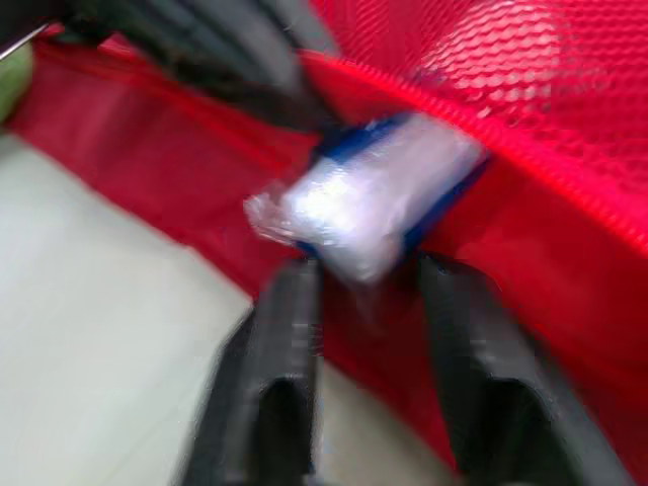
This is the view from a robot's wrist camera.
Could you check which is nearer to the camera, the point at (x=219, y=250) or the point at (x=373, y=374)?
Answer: point at (x=373, y=374)
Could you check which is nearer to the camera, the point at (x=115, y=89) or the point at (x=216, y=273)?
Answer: point at (x=216, y=273)
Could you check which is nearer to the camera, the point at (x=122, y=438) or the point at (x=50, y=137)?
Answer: point at (x=122, y=438)
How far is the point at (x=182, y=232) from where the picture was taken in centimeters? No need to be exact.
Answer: 13
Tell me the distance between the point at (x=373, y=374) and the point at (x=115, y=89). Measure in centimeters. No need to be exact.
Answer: 15
